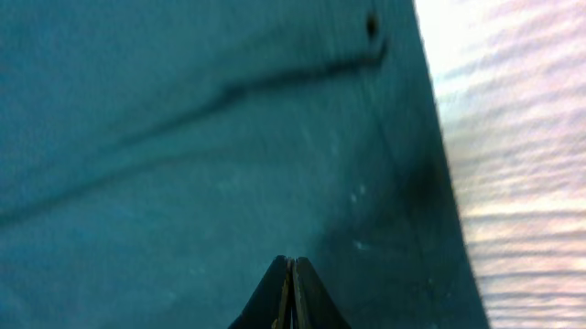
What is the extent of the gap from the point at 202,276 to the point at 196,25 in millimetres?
144

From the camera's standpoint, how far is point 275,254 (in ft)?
0.528

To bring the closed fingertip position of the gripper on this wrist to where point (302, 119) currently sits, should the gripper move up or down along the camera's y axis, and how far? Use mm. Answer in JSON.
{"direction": "up", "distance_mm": 58}

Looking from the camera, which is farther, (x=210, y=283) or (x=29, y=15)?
(x=29, y=15)

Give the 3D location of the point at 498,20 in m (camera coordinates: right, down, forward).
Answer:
(0.091, -0.063, 0.129)

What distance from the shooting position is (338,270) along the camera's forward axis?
0.501ft

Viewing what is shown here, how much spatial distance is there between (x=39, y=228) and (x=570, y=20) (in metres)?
0.322

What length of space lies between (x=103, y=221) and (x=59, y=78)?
0.100 meters

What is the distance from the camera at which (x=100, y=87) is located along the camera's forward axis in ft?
0.612

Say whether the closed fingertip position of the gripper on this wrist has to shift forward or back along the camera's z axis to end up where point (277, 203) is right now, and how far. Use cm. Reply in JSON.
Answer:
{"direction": "forward", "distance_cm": 6.4}

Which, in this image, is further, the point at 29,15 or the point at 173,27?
the point at 29,15

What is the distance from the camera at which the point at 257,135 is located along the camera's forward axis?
0.160 metres

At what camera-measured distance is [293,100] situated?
155mm

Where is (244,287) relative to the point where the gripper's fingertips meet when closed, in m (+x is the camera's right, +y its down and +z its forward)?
(-0.026, 0.035, 0.072)

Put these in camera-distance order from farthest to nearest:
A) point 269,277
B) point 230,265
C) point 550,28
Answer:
point 230,265
point 550,28
point 269,277

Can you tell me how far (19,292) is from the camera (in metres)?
0.215

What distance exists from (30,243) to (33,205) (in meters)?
0.028

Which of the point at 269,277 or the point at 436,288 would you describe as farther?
the point at 436,288

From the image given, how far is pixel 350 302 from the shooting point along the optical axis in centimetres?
15.2

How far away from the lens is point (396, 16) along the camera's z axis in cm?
13.9

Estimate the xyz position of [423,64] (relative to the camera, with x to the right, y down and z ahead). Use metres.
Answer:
(0.062, -0.046, 0.137)

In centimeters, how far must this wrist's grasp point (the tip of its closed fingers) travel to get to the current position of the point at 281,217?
6.4

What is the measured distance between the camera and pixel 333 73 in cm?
14.9

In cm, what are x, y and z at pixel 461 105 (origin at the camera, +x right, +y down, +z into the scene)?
(7.8, -2.6, 13.4)

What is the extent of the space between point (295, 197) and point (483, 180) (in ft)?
0.291

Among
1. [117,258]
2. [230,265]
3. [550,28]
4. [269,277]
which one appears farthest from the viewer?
[117,258]
